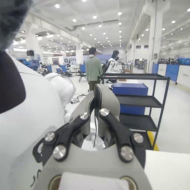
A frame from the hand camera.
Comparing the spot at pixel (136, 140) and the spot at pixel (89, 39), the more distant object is the spot at pixel (89, 39).
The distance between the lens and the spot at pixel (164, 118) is 7 feet.
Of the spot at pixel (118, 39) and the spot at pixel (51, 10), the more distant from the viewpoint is the spot at pixel (118, 39).
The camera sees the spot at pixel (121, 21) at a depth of 16 feet.
